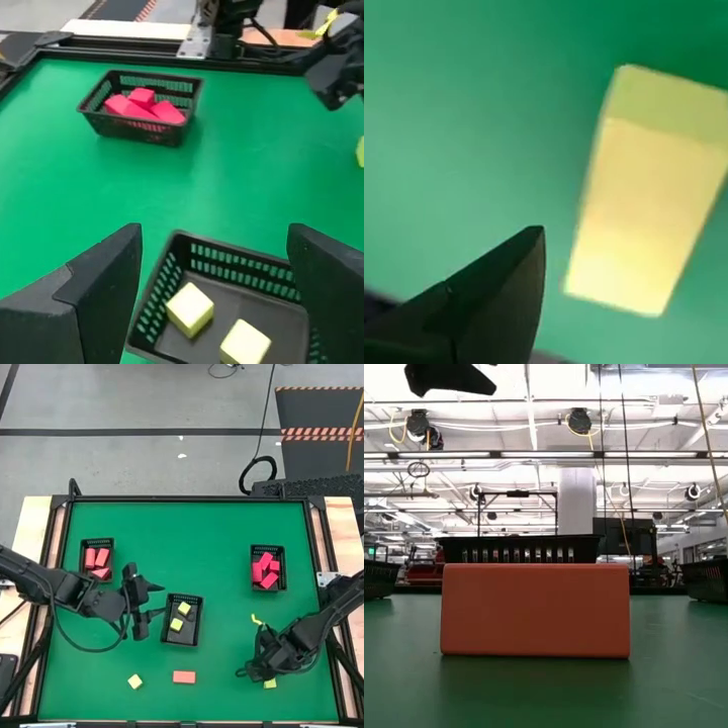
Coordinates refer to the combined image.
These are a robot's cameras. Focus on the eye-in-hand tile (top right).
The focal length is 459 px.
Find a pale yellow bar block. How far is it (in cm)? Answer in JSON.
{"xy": [654, 184], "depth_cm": 11.1}
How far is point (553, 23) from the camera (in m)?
0.123
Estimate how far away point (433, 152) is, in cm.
16.2
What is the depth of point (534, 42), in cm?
12.7
